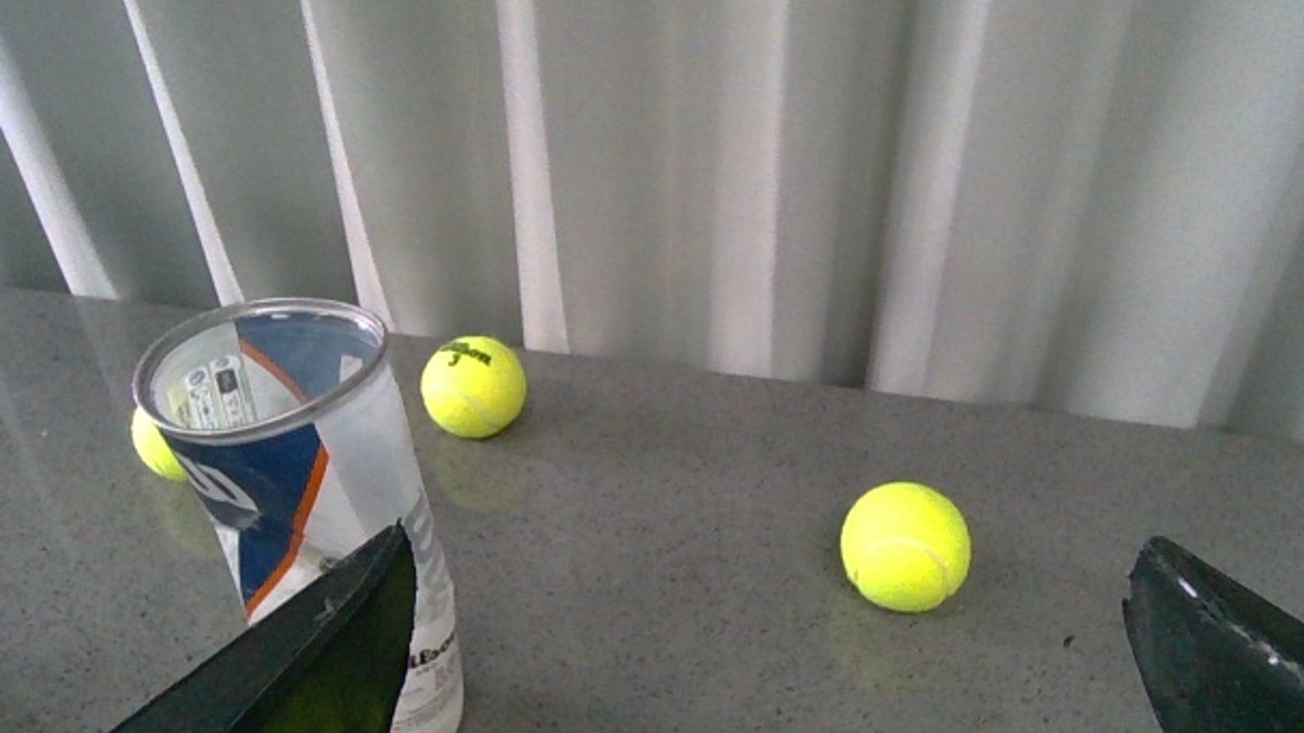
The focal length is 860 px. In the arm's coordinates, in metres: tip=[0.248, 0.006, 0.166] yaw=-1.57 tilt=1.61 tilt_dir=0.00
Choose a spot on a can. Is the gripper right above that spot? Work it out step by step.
Can: at (322, 502)
Where the gripper would land: below the image
Error right in the image: about -0.128 m
Error up in the image: about 0.146 m
Image right, in the arm's axes = (cos(yaw), sin(yaw)) = (cos(-1.57), sin(-1.57)) = (0.001, -1.000)
Image up, in the arm's axes = (-sin(yaw), cos(yaw)) = (1.000, 0.001)
Move = error right * image right + error up * image up = -0.128 * (0.001, -1.000) + 0.146 * (1.000, 0.001) = (0.146, 0.128) m
New position = tip + move = (0.248, 0.006) + (0.146, 0.128) = (0.394, 0.134) m
Distance to move = sqrt(0.146^2 + 0.128^2) = 0.194 m
Lined up (within 0.02 m)? 0.194 >= 0.02, so no
